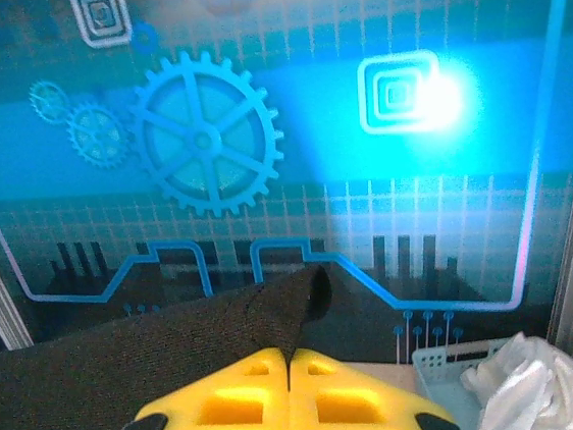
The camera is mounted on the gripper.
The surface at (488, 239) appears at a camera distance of 66.5 cm.
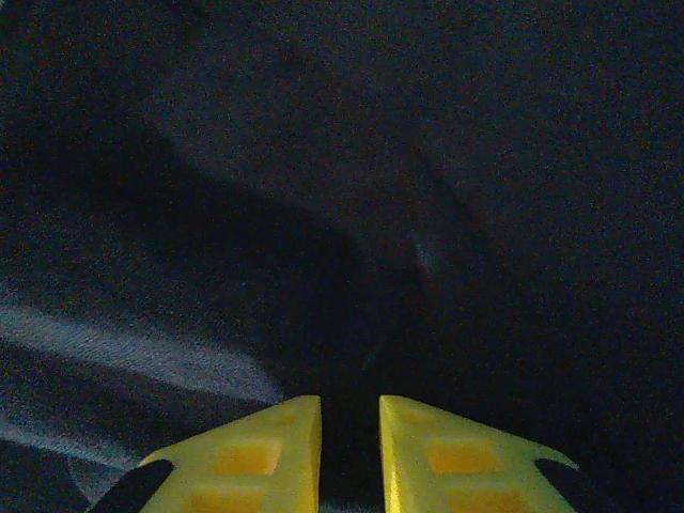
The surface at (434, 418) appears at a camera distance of 7.7 cm.
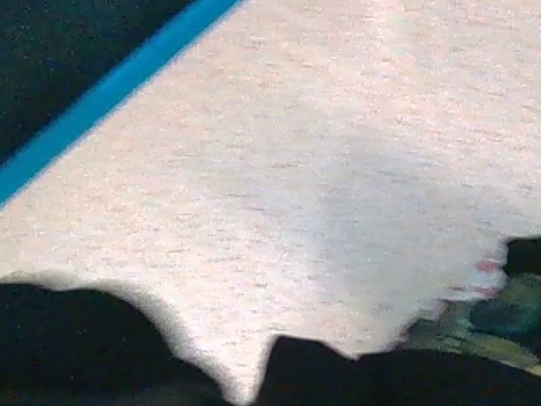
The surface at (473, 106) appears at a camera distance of 48.0 cm.
